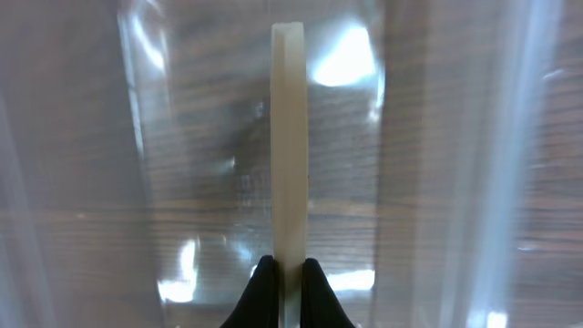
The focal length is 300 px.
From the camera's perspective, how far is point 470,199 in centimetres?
20.3

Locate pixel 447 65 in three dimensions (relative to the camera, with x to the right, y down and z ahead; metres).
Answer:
(0.096, -0.062, 0.182)

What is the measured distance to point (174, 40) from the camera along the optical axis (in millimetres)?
179

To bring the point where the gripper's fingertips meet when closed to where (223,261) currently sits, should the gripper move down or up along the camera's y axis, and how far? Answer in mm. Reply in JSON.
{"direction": "down", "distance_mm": 37}

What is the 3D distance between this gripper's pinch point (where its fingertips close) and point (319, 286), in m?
0.024

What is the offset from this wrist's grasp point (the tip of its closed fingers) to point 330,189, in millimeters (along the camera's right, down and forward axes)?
(26, -18, 106)

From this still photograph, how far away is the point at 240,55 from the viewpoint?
0.593ft

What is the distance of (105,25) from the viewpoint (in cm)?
17.8

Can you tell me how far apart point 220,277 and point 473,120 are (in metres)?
0.205

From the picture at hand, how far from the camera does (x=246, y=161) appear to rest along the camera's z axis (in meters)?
0.197

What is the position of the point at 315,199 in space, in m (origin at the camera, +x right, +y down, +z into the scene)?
(0.015, 0.023, 0.201)

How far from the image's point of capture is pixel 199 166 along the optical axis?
0.198 m

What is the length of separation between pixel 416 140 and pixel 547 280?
0.150 m

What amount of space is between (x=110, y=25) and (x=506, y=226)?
0.963 ft

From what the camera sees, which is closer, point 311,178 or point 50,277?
point 311,178

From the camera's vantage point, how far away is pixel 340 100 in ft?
0.614

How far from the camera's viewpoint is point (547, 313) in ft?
0.735

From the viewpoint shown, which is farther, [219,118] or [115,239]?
[115,239]

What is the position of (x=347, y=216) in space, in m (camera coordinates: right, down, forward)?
(0.038, 0.036, 0.206)

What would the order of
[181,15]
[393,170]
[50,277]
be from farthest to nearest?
[50,277]
[393,170]
[181,15]

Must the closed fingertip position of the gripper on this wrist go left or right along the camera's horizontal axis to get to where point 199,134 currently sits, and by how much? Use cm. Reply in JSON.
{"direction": "left", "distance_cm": 6.0}

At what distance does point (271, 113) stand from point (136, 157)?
96mm

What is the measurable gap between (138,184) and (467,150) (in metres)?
0.224

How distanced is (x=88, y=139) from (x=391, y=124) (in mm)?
200

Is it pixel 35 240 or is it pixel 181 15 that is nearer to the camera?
pixel 181 15

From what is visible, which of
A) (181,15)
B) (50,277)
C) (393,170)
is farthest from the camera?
(50,277)

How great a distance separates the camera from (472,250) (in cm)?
21.2
